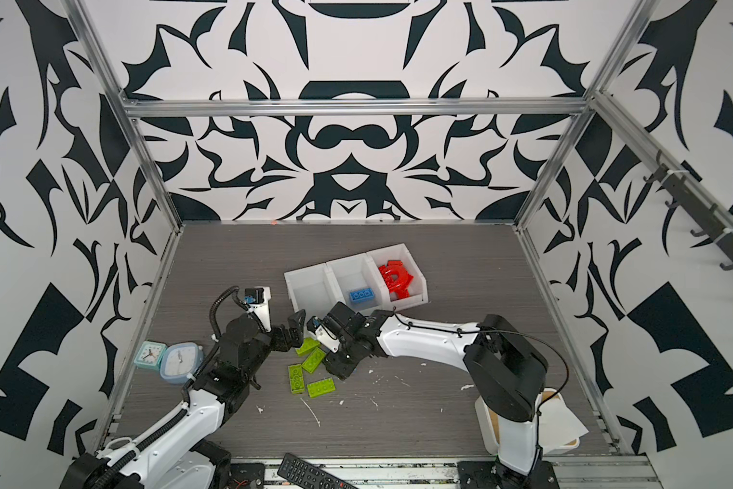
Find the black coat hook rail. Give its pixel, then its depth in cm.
(714, 223), 61.4 cm
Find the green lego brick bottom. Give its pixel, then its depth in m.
(324, 387), 0.879 m
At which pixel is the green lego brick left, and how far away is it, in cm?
(296, 373), 89.1 cm
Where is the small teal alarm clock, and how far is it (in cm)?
(150, 356), 91.2 cm
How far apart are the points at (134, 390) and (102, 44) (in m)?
0.82
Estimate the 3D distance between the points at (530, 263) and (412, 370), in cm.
58.3
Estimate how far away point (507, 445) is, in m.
0.62
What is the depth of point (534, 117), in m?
1.00
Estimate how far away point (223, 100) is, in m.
0.95
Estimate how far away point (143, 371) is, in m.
0.91
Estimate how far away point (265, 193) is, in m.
1.19
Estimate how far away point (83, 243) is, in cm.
82.8
